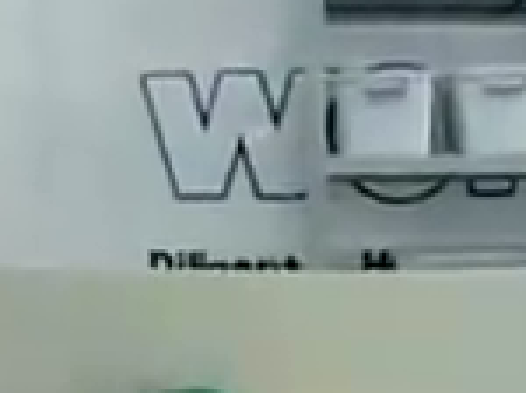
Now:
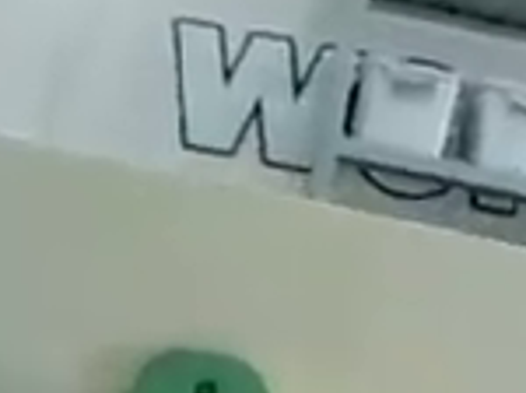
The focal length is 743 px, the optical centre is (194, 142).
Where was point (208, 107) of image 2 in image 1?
[192, 154]
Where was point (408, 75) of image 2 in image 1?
[380, 82]
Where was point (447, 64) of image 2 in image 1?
[416, 63]
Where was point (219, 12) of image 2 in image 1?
[183, 59]
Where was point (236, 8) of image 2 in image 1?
[200, 52]
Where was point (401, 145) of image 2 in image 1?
[388, 152]
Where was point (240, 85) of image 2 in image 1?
[219, 127]
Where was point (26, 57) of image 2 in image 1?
[4, 144]
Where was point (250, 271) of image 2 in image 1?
[203, 345]
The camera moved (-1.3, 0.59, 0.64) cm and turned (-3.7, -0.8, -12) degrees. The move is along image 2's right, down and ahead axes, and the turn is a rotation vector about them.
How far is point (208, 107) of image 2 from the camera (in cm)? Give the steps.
In image 1: (192, 154)
Lens distortion: small
With the camera's turn undone = (192, 154) rotated by (3.7, 0.8, 12) degrees = (205, 107)
Parallax in x = 205 - 208 = -3 px, too small to triangulate
Depth by eye ≈ 257.7 cm
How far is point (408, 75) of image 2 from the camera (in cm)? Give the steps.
In image 1: (380, 82)
Lens distortion: too large to triangulate
Depth by eye ≈ 197.1 cm
